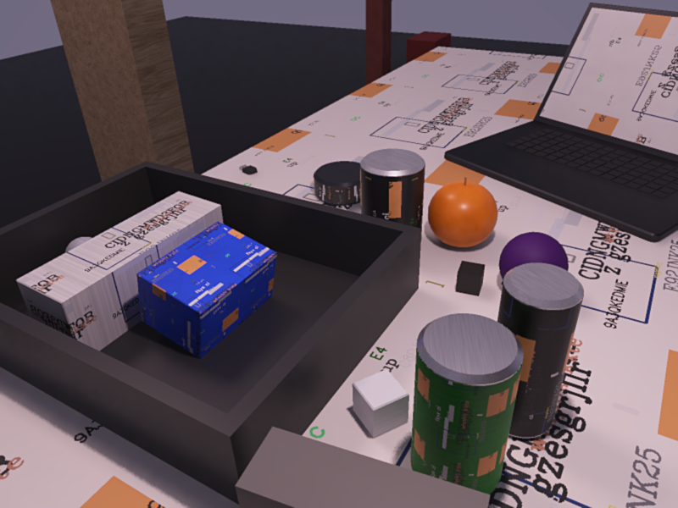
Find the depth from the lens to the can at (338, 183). roughly 30.0 inches
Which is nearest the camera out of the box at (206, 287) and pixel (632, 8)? the box at (206, 287)
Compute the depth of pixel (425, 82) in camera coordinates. roughly 51.0 inches
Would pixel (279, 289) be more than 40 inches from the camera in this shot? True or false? false
